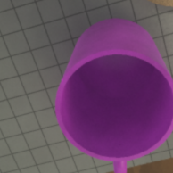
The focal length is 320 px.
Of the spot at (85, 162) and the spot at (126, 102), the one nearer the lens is the spot at (126, 102).
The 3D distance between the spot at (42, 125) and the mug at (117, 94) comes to 8.2 centimetres.
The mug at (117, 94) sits 30.0 centimetres from the camera.
